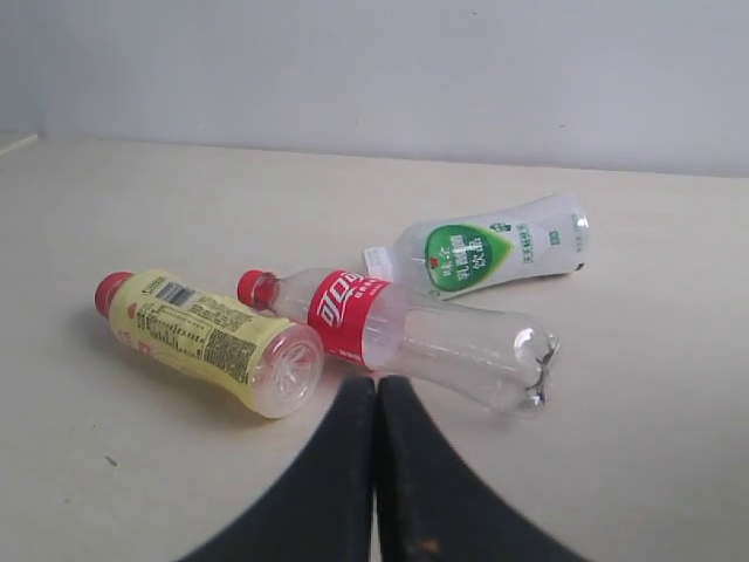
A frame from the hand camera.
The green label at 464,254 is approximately 63 mm in width.
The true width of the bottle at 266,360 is 58 mm.
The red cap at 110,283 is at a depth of 461 mm.
